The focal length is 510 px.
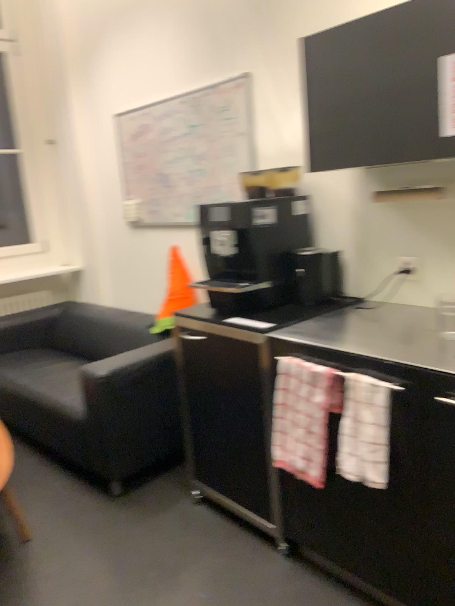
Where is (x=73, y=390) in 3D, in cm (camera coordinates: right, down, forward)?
(-82, 51, 274)

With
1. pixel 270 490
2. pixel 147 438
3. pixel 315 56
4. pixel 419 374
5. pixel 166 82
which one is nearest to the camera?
pixel 419 374

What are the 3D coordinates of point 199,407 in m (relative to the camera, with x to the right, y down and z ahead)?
(-0.11, 0.46, 2.09)

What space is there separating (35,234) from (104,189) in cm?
74

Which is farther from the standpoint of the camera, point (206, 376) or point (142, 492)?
point (142, 492)

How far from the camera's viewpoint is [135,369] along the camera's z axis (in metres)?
2.26

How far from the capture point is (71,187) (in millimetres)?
3586

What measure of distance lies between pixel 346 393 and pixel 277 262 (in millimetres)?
783

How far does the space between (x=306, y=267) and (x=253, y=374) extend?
54cm

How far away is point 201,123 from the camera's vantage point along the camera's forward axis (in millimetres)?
2736

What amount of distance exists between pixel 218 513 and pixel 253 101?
6.27ft

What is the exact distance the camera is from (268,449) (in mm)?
1798

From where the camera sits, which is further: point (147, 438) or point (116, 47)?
point (116, 47)

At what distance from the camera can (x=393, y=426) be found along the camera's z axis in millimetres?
1472

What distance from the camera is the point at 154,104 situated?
2.90 m

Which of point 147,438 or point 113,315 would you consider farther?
point 113,315

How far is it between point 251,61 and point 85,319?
1911 mm

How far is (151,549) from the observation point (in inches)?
80.6

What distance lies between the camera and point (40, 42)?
11.3 ft

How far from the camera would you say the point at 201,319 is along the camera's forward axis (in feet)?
6.66

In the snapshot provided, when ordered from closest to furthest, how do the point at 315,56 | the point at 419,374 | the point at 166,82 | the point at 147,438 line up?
1. the point at 419,374
2. the point at 315,56
3. the point at 147,438
4. the point at 166,82

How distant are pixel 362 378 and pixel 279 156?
1.25 metres

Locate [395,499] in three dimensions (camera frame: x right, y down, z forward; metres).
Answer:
(0.51, 0.61, 1.52)
